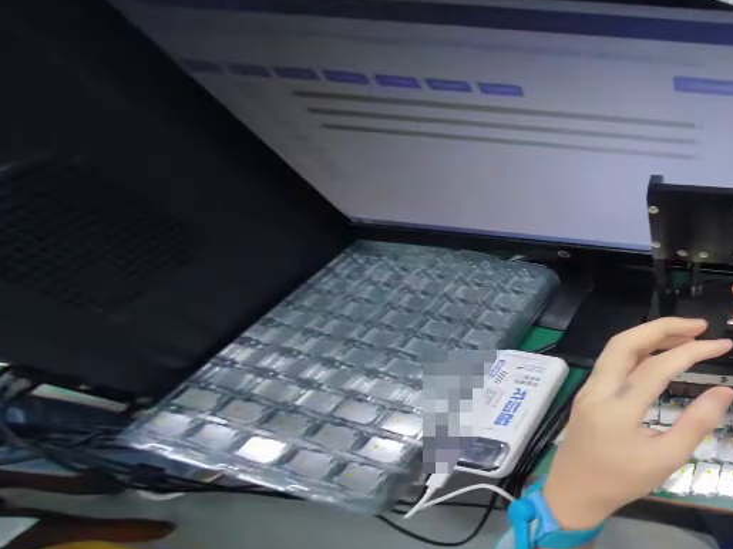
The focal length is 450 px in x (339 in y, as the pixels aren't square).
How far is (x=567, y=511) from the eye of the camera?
8.14 inches

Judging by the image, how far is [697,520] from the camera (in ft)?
1.508

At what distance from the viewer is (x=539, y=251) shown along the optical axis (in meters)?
0.527

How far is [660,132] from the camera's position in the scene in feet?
0.939

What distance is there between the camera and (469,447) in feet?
1.276

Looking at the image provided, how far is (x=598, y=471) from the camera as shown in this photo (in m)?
0.193

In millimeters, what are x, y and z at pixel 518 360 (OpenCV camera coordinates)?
(103, 97, 429)

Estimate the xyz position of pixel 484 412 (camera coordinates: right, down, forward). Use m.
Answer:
(0.068, 0.151, 0.406)

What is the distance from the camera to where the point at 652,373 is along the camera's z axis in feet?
0.592

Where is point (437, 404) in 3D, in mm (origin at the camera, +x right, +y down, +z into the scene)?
(36, 146, 439)

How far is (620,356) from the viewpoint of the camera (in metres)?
0.208

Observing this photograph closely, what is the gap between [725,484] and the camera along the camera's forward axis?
264 mm
